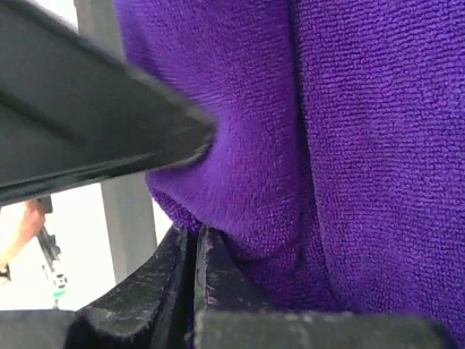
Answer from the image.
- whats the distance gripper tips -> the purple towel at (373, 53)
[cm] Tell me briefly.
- Around 7.8cm, I'd say.
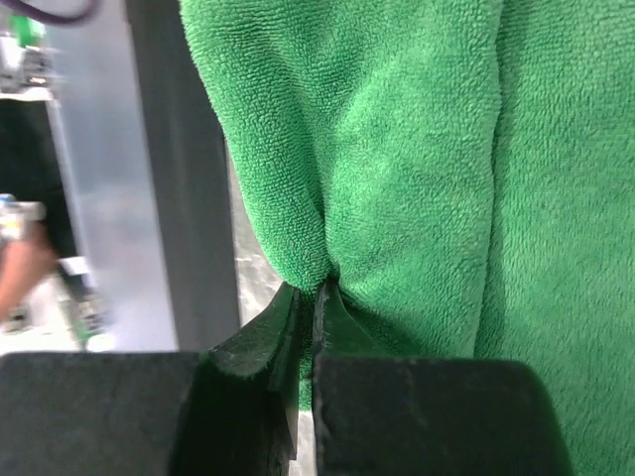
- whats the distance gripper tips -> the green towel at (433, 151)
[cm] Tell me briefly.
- Around 7.3cm, I'd say.
